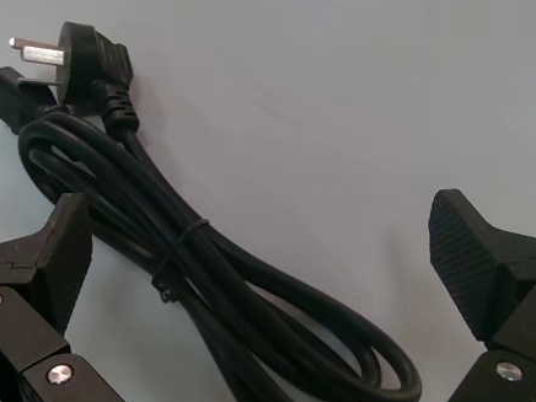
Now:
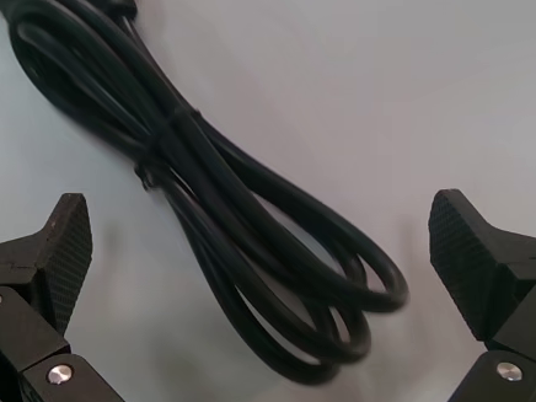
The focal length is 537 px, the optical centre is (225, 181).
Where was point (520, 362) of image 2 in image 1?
on the gripper
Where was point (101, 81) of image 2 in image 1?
[112, 200]
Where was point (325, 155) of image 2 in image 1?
[329, 246]
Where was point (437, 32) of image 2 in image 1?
[422, 115]
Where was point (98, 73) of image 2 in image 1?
[109, 192]
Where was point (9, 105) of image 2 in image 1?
[23, 216]
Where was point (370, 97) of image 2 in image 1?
[366, 185]
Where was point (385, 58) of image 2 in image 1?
[376, 145]
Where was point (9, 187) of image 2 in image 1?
hidden
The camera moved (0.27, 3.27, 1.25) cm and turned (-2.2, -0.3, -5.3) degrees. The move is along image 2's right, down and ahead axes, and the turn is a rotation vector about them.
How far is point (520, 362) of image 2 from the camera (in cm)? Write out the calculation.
Same point in image 1: it moves with the camera, so can't triangulate
Depth by eye ≈ 8.5 cm
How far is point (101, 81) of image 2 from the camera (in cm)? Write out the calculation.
Same point in image 1: (112, 200)
Lens distortion: small
With the camera's turn undone = (112, 200) rotated by (2.2, 0.3, 5.3) degrees = (115, 169)
Disparity in y = 169 - 81 = 88 px
Pixels from centre = 169 - 181 = -12 px
Depth = (focal length × move down - pixels from centre × move ahead) / disparity = (537 × 3.27 - (-12) × 1.25) / 88 = (1755.99 - (-15)) / 88 = 1770.99 / 88 = 20.1 cm
